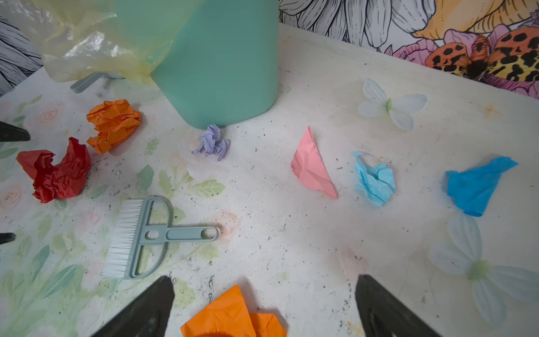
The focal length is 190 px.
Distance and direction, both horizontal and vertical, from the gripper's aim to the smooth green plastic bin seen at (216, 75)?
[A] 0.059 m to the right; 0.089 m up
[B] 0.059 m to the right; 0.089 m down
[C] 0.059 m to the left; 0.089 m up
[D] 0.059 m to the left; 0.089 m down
[C]
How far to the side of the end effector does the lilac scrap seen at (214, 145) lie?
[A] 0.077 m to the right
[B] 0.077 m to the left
[B]
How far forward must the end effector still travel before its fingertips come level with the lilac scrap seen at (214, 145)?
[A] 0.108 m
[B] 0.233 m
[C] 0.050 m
[B]
